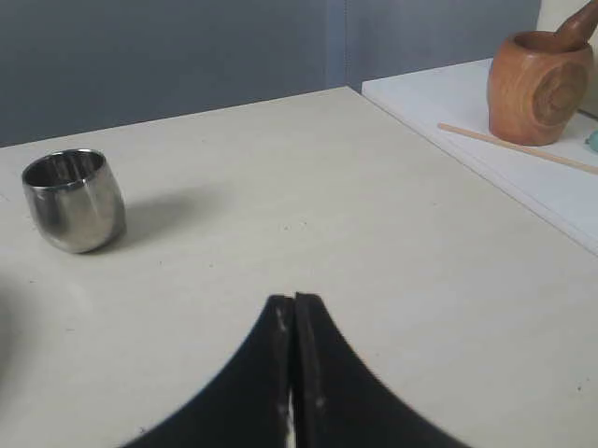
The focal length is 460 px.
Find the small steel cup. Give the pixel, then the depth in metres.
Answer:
[75, 201], 0.382 metres

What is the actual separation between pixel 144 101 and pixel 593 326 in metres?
0.647

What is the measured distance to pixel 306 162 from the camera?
538 millimetres

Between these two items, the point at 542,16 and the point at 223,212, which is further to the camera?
the point at 542,16

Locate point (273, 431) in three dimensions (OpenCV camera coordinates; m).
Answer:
(-0.003, 0.030, 0.062)

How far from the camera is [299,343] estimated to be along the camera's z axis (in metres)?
0.092

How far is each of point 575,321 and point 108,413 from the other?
0.323m

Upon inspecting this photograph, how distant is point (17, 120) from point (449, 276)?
24.74 inches

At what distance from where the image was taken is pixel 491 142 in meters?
0.544

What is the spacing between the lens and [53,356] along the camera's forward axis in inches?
12.84

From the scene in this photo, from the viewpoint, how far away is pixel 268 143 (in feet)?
1.916

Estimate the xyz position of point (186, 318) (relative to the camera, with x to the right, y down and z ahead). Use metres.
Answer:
(-0.084, 0.086, 0.349)

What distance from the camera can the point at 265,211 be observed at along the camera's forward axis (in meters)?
0.461

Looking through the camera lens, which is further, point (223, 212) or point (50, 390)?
point (223, 212)

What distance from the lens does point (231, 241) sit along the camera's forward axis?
424 mm

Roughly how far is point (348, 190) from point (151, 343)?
0.249 m

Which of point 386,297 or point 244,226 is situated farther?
point 244,226

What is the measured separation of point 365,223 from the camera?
43.9 centimetres
